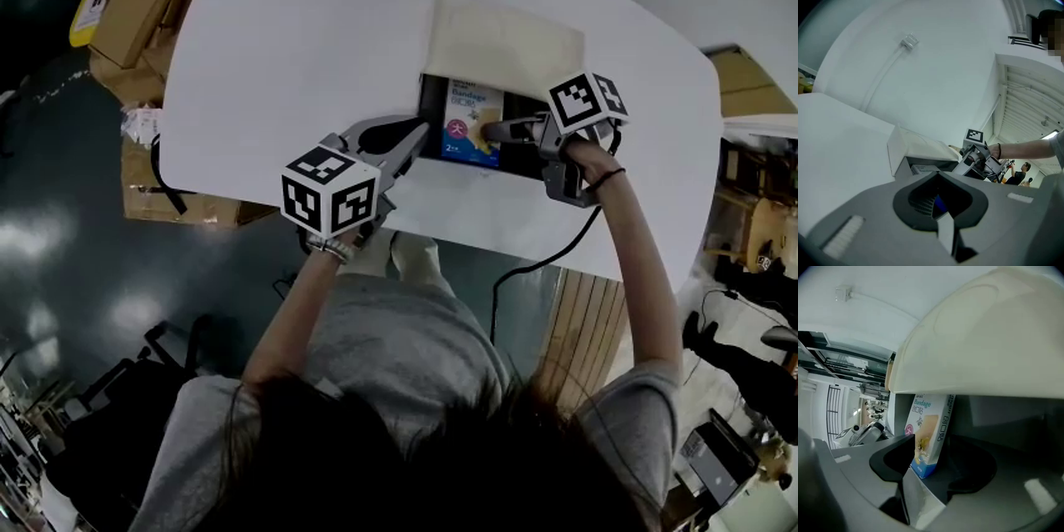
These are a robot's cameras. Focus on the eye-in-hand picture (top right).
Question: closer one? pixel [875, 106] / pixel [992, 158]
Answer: Pixel [992, 158].

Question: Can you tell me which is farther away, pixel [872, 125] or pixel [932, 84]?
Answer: Pixel [932, 84].

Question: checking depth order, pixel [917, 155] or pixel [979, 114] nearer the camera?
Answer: Pixel [917, 155].

